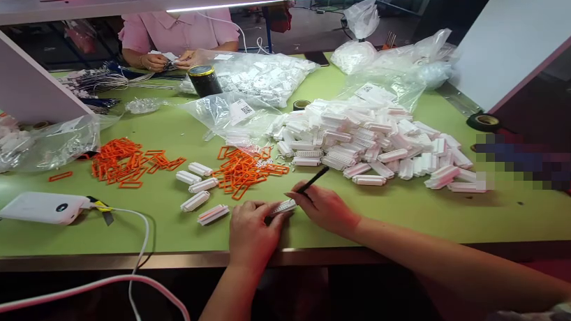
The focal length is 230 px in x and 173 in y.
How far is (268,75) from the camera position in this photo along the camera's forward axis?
624 mm

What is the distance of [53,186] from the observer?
1.583 feet

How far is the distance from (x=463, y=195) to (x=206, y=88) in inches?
24.06

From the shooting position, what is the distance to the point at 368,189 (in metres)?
0.45

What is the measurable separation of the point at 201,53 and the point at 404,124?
702 mm

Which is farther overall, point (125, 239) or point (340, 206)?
point (125, 239)

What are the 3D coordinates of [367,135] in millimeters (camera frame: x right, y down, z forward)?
(164, -69, 468)

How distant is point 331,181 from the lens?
1.519ft

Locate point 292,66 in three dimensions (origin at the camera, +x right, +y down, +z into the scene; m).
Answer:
(0.021, -0.381, 0.670)

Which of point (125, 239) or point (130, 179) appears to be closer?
point (125, 239)

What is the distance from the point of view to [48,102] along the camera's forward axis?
0.58m

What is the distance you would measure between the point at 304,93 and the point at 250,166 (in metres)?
0.38

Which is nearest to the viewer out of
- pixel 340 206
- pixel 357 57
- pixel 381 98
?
pixel 340 206

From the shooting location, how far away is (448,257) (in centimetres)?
30.7

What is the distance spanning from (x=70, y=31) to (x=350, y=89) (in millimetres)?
2592

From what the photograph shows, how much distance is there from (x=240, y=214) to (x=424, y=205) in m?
0.32

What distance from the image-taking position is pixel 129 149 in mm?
536

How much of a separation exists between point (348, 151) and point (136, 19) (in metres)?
1.11

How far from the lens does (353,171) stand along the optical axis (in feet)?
1.50

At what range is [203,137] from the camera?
0.56 meters

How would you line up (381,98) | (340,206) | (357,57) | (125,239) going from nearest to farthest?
1. (340,206)
2. (125,239)
3. (381,98)
4. (357,57)

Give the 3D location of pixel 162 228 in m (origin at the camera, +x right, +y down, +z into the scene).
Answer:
(-0.220, 0.159, 0.406)

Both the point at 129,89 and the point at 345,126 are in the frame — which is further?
the point at 129,89
